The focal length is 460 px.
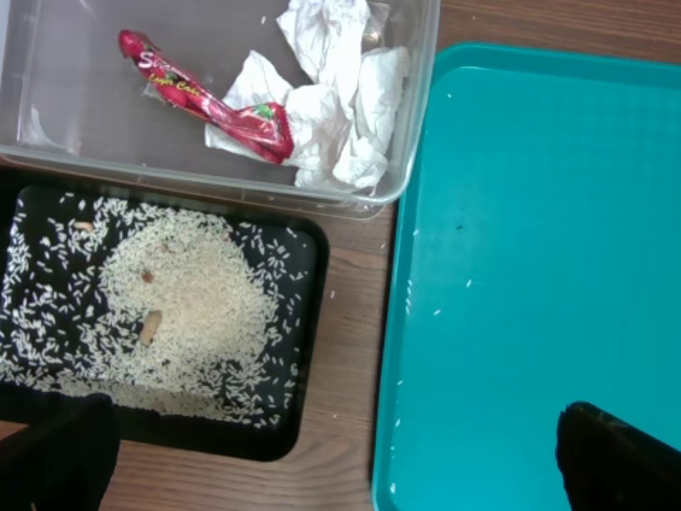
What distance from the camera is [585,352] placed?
38.6cm

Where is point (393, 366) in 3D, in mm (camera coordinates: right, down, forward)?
(44, 92, 380)

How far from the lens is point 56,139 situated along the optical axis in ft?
1.222

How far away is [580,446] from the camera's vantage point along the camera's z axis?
8.7 centimetres

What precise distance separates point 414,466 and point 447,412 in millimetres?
53

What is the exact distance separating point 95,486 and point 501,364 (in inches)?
13.86

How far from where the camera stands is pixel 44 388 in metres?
0.374

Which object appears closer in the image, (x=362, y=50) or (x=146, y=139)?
(x=362, y=50)

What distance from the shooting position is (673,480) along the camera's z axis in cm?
6.4

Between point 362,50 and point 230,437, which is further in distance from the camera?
point 230,437

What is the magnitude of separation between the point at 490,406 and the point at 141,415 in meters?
0.289

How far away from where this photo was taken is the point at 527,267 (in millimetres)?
384

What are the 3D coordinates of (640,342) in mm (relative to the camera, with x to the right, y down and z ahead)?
(255, 74, 387)

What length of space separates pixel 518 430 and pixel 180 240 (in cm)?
32.3

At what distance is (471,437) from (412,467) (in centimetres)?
5.6

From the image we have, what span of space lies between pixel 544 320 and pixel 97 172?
38.6 centimetres

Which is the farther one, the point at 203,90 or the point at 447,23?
the point at 447,23

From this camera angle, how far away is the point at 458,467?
385 millimetres

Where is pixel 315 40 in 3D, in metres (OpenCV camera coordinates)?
(-0.019, -0.161, 0.344)

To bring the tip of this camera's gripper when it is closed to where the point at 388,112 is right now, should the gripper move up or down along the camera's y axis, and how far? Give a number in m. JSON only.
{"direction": "up", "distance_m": 0.137}

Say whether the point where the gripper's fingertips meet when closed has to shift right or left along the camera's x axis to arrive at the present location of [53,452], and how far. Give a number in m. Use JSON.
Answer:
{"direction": "left", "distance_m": 0.046}

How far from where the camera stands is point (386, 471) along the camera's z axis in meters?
0.381

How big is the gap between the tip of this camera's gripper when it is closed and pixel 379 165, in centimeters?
25.6

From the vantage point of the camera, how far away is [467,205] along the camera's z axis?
15.06 inches

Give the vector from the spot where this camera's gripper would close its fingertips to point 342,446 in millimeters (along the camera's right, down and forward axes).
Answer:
(3, 126, 289)
